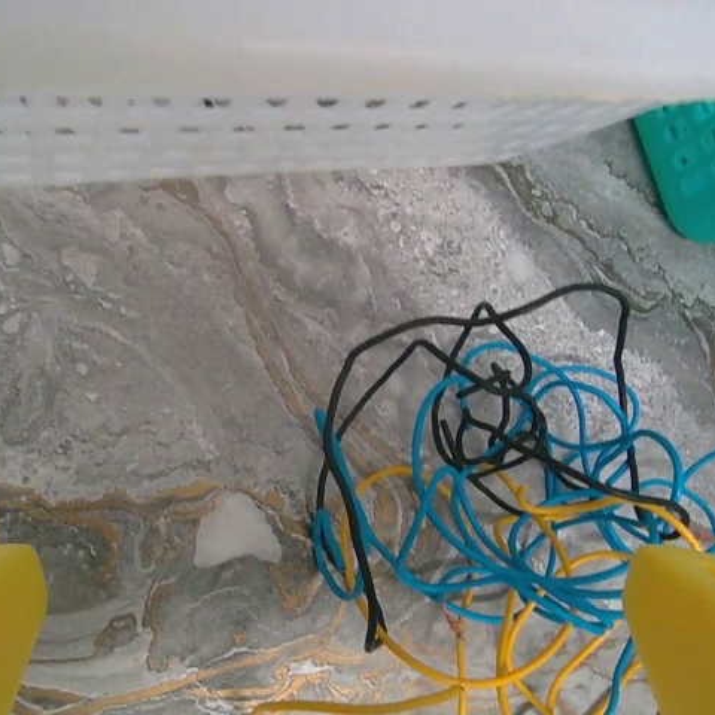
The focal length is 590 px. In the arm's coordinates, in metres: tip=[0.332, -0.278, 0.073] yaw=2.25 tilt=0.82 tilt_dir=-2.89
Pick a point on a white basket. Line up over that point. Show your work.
White basket: at (464, 85)
Going straight down, the gripper lands at: (240, 561)
Offset right in the picture ≈ -0.006 m, after correcting for the viewing angle (in raw pixels, the point is right of the landing spot)
Offset up in the picture ≈ 0.053 m
Picture right, in the arm's axes = (cos(yaw), sin(yaw)) = (cos(2.25), sin(2.25)) = (-0.628, 0.778)
Picture up, in the arm's axes = (-sin(yaw), cos(yaw)) = (-0.778, -0.628)
Move = offset right * picture right + offset up * picture up = -0.006 * (-0.628, 0.778) + 0.053 * (-0.778, -0.628) = (-0.037, -0.038) m
Goal = tip + move = (0.332, -0.278) + (-0.037, -0.038) = (0.295, -0.316) m
Length of the move = sqrt((-0.037)^2 + (-0.038)^2) = 0.053 m
Lined up before moving (within 0.02 m)? 0.053 >= 0.02, so no
